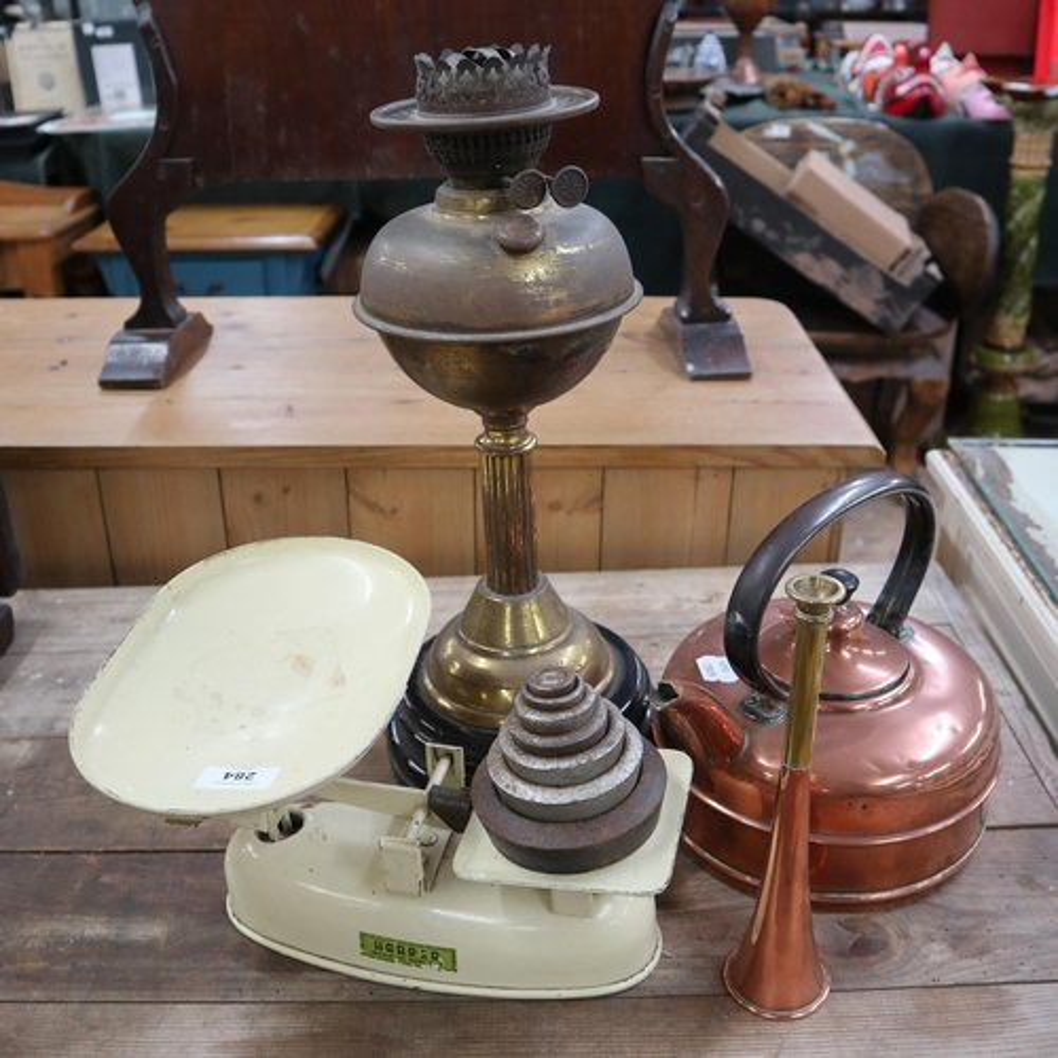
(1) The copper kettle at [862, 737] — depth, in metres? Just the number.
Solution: 1.064
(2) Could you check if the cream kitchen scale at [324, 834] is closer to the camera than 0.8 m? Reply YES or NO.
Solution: NO
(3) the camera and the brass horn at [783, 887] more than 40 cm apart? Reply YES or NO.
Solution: YES
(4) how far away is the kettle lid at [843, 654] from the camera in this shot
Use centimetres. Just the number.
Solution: 109.5
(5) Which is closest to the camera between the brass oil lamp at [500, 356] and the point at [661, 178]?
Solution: brass oil lamp at [500, 356]
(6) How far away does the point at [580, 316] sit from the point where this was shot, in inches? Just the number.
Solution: 40.1
